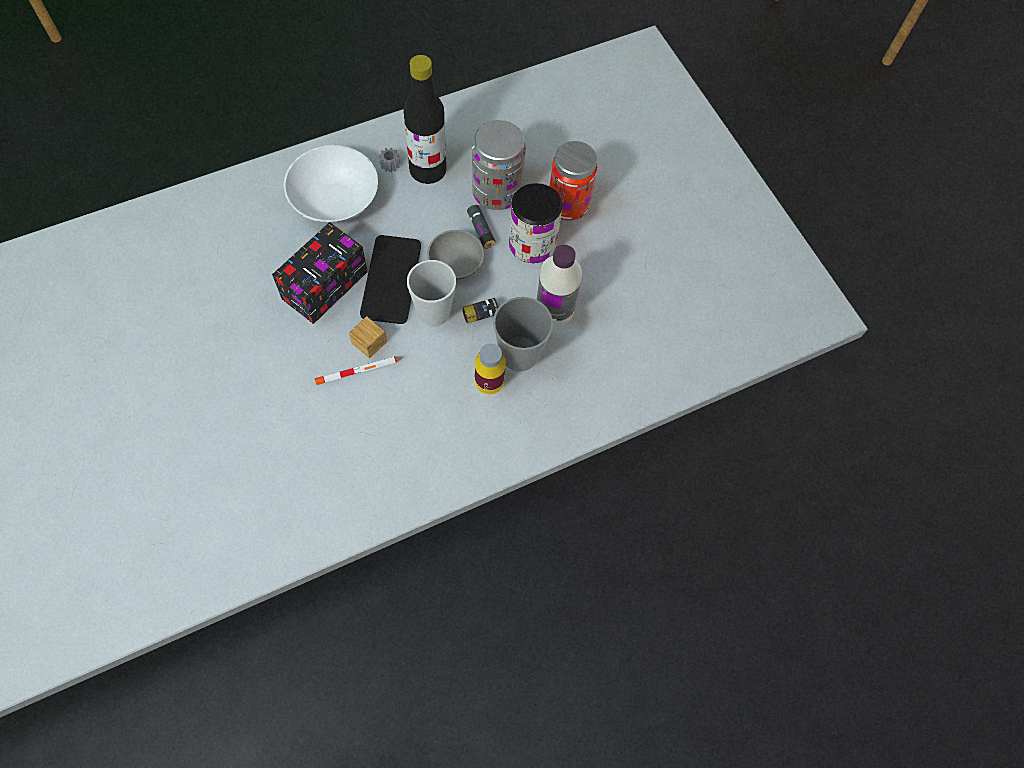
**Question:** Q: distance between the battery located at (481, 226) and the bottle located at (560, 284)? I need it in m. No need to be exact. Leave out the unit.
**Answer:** 0.2

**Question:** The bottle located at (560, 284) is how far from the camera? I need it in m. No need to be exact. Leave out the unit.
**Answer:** 1.2

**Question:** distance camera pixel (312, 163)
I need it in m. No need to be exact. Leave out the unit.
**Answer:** 1.4

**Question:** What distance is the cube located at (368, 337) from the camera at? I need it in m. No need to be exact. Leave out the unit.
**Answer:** 1.3

